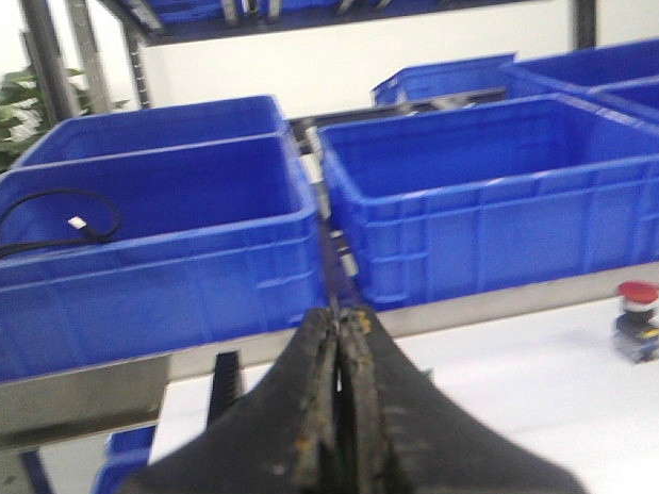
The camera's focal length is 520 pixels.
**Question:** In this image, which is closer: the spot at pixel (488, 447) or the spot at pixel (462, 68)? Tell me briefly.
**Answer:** Going with the spot at pixel (488, 447).

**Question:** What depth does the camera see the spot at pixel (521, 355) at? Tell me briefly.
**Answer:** That's 57.3cm.

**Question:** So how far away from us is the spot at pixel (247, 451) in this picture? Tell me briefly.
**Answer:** The depth is 6.2cm.

